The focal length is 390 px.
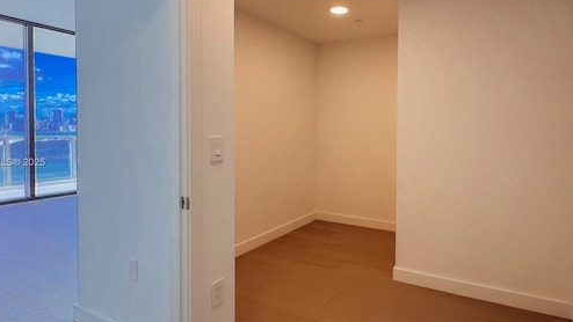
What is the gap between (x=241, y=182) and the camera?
12.8 feet

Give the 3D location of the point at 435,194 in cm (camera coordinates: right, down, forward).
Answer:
(115, 26, 312)

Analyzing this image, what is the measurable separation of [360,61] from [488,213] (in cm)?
266

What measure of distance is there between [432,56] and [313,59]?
228 cm

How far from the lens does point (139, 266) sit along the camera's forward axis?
6.81 feet

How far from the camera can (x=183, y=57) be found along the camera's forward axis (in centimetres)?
164

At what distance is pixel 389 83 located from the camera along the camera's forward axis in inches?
191

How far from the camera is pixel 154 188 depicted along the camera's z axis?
198 cm

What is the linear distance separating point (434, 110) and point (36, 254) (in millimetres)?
3777

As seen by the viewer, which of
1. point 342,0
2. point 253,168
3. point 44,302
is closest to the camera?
point 44,302

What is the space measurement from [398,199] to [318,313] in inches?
45.8

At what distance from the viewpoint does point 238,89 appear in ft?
12.5

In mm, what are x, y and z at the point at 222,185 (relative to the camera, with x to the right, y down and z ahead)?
(-316, 122, 1909)

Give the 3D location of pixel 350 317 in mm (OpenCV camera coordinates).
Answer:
(421, 1035, 2613)

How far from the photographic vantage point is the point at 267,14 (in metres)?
3.88

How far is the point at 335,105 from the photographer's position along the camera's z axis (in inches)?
204

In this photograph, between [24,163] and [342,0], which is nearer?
[342,0]

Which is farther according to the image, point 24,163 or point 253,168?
point 24,163

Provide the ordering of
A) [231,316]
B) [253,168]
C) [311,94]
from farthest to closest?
[311,94], [253,168], [231,316]

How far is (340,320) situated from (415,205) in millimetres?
1154

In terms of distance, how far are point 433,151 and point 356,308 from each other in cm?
133

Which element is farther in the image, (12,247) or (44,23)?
(44,23)

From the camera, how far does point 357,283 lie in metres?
3.23
